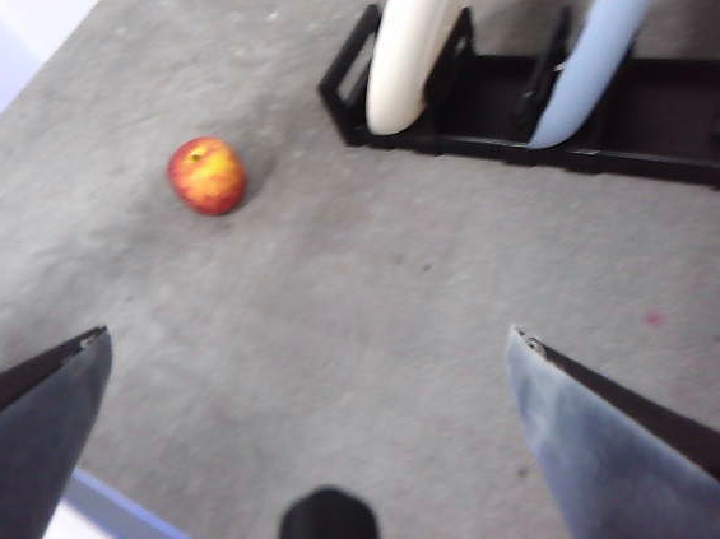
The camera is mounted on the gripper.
fingertips → the yellow plate near 421,31 ... 33 cm
fingertips → the apple near 208,176 ... 43 cm
fingertips → the blue plate near 599,35 ... 28 cm
